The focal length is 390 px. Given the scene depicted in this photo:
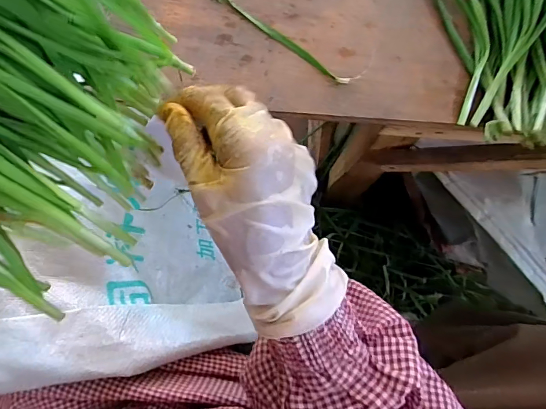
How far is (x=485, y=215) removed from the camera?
1.578ft

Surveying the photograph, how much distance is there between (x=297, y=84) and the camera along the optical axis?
0.371 metres

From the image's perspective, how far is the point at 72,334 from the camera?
322 mm

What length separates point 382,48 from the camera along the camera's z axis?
1.246 feet

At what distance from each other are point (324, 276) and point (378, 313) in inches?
2.87

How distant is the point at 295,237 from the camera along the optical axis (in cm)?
21.8

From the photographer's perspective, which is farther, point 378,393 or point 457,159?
point 457,159

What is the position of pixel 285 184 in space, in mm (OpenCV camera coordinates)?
(5, -11, 215)

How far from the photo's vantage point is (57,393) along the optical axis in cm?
33.2

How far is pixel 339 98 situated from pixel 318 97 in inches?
0.77

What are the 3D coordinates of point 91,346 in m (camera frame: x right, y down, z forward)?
(-0.155, 0.120, 0.323)

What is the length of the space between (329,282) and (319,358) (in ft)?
0.140

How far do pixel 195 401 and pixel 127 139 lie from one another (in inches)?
9.58

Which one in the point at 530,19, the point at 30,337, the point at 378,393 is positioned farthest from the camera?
the point at 530,19

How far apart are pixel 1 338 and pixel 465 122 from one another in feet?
1.414

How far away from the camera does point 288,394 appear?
0.803 ft

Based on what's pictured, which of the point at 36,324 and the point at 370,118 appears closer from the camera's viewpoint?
the point at 36,324

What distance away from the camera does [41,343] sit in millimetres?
307

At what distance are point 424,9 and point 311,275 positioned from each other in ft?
1.030

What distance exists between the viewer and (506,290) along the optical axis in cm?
57.5

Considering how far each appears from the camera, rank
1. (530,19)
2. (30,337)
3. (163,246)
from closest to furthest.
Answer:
(30,337) → (530,19) → (163,246)

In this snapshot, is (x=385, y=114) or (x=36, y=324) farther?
(x=385, y=114)

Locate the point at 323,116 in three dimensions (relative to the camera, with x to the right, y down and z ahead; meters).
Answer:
(0.045, -0.084, 0.369)
